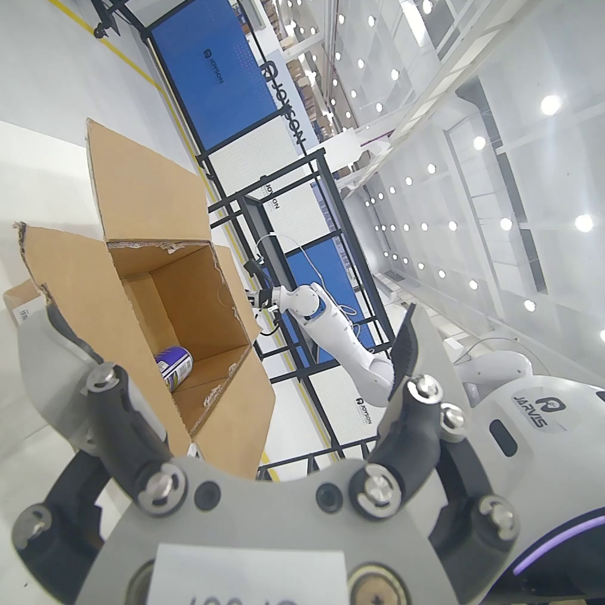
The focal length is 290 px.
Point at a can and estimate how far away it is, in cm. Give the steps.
Pixel: (176, 363)
Opposite edges: (167, 348), (183, 379)
Size in the image = sqrt((183 - 167)^2 + (379 - 348)^2) = 35 px
Real size ≈ 6.1 cm
Distance from the camera = focal length * real size / size in the image = 290 * 6.1 / 35 = 50.5 cm
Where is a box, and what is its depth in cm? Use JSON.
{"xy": [139, 290], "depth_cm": 56.0}
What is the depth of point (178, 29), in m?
2.94
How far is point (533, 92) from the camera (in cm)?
344.7
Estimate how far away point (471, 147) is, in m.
4.36
